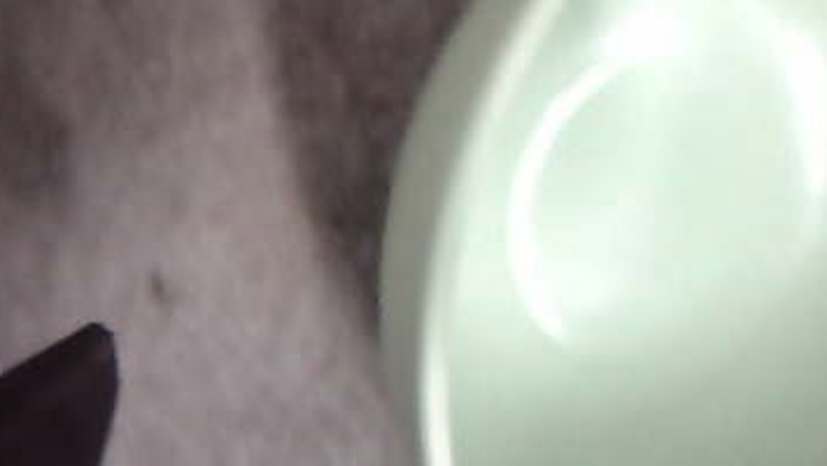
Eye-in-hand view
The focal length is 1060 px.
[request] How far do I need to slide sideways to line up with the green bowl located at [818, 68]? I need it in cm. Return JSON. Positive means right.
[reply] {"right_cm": 6.1}
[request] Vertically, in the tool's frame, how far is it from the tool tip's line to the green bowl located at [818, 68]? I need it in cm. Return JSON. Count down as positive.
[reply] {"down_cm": -0.6}
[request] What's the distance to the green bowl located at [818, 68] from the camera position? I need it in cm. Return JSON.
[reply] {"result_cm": 19.8}
